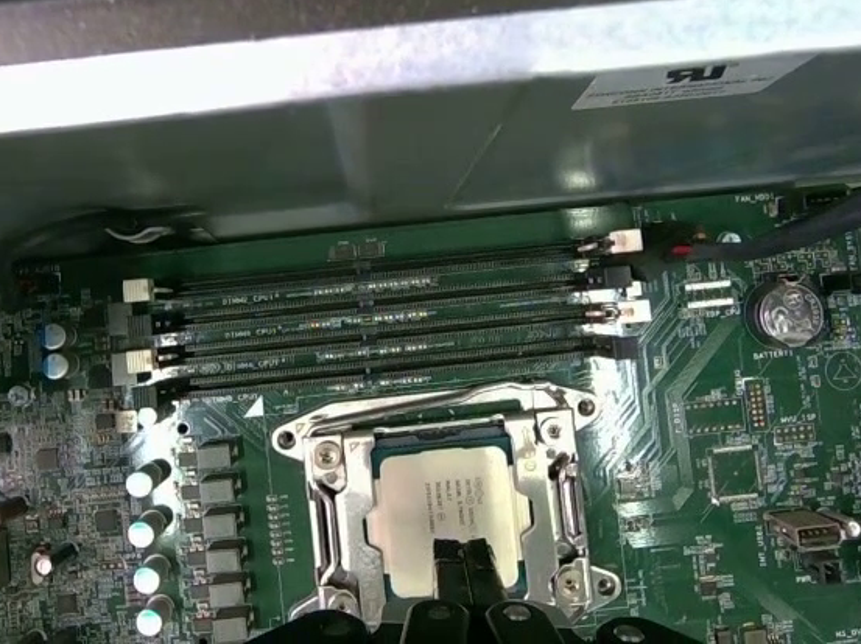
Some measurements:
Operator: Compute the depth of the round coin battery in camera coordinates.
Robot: 191 mm
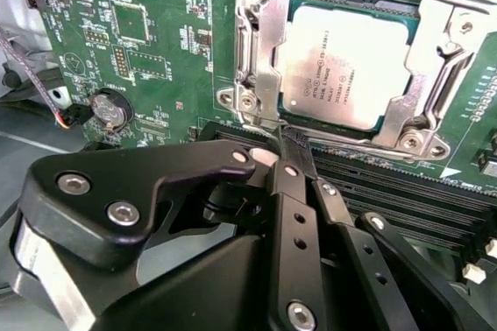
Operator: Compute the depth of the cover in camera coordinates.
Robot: 116 mm
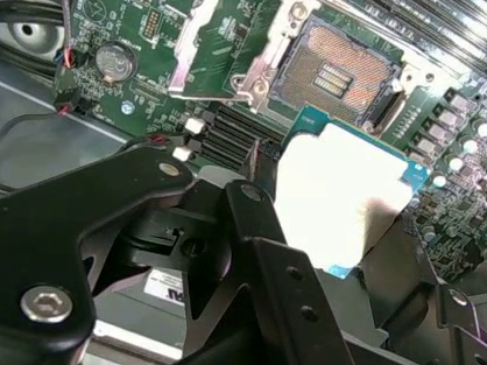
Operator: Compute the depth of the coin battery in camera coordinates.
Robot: 258 mm
